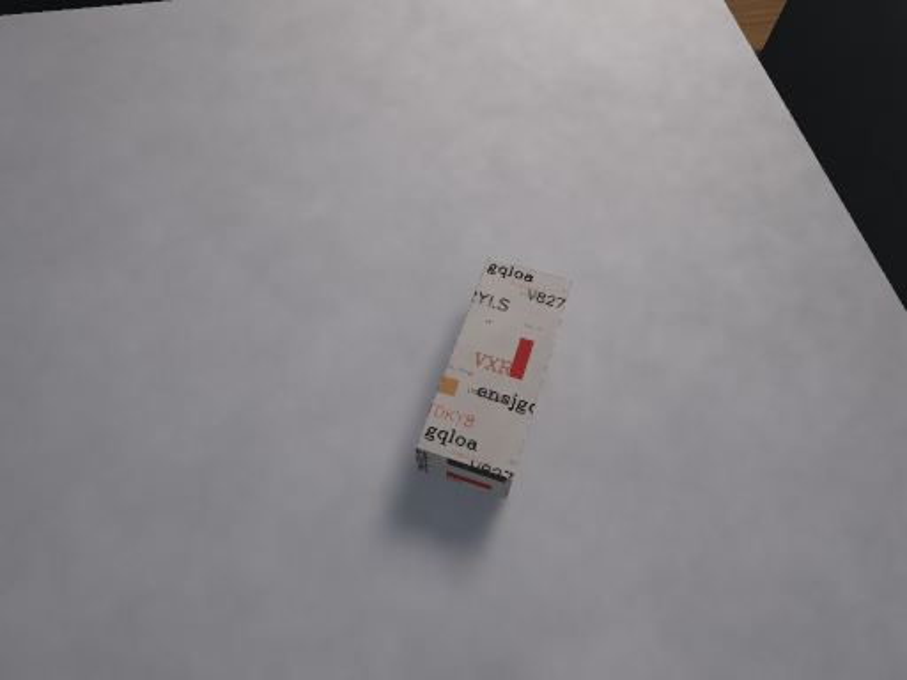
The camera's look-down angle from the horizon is 61°.
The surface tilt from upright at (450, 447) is 89°.
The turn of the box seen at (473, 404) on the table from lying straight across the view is 71°.
